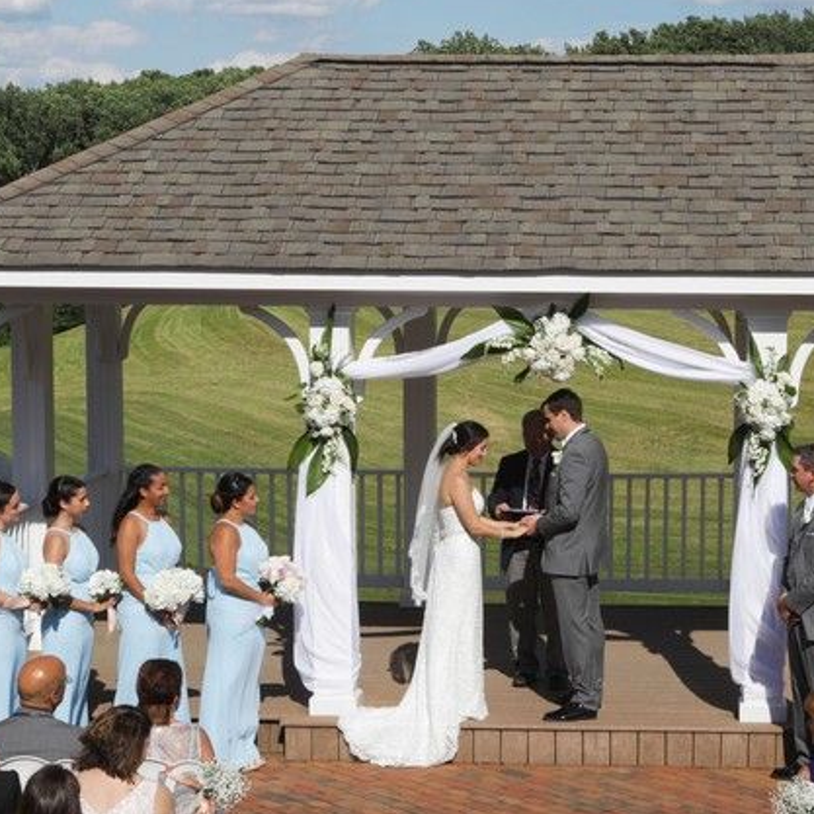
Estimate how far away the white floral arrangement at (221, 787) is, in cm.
757.0
